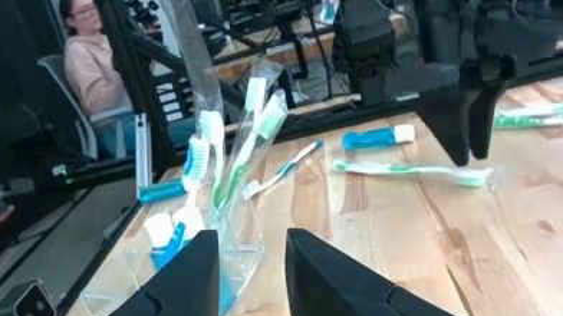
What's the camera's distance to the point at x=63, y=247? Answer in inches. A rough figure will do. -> ~106 in
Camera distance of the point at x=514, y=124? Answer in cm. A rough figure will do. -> ~61 cm
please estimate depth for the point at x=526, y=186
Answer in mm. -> ~474 mm
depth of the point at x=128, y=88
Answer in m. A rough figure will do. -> ~0.77 m
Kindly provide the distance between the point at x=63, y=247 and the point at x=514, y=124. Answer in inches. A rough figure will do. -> ~106 in
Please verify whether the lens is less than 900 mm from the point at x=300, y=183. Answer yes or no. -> yes
